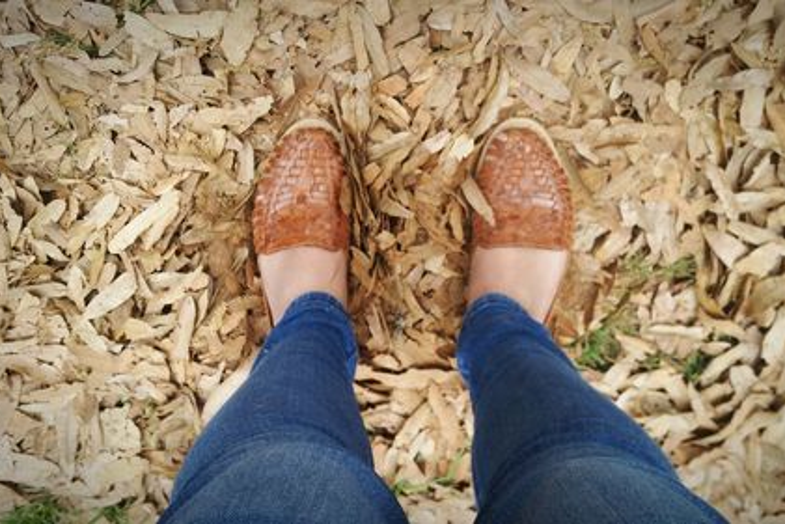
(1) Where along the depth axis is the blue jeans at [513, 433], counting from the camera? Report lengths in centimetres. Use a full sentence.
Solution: The blue jeans at [513, 433] appears at a camera distance of 71.9 centimetres.
